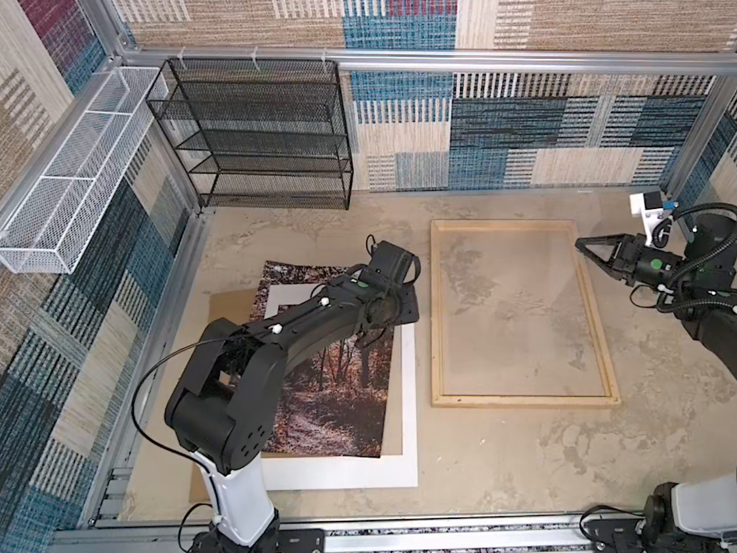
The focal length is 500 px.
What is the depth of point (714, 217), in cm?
70.2
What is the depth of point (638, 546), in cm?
75.1
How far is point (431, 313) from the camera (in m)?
0.996
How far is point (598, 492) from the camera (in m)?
0.810
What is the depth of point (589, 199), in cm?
123.7
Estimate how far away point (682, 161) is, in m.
1.193
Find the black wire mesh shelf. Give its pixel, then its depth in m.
(251, 133), 1.127 m
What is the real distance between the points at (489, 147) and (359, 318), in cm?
65.7
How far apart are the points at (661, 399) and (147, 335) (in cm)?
102.6
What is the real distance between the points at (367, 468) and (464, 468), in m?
0.160
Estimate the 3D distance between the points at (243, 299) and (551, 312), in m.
0.641
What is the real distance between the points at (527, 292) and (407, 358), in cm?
29.5
